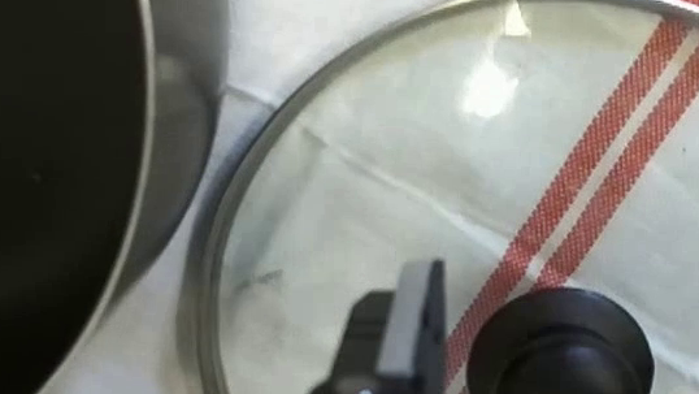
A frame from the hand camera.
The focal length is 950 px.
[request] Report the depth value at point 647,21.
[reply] approx. 0.296 meters
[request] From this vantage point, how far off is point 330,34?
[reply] approx. 0.314 meters
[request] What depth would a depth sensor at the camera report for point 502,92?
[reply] approx. 0.310 meters
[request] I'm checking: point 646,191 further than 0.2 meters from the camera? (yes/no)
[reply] yes
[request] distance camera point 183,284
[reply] approx. 0.344 meters
